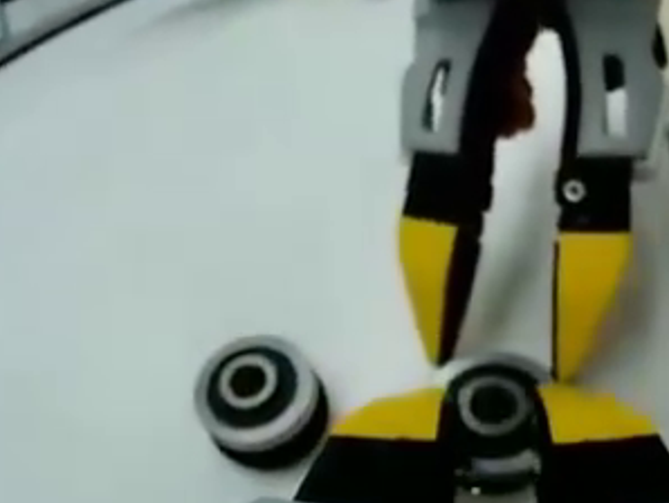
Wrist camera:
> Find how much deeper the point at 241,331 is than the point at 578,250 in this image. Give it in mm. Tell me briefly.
In this image, the point at 241,331 is behind the point at 578,250 by roughly 72 mm.
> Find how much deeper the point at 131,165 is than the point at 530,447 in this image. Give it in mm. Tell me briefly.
In this image, the point at 131,165 is behind the point at 530,447 by roughly 207 mm.
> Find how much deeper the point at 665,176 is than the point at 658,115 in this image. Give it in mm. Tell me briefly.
In this image, the point at 665,176 is behind the point at 658,115 by roughly 93 mm.
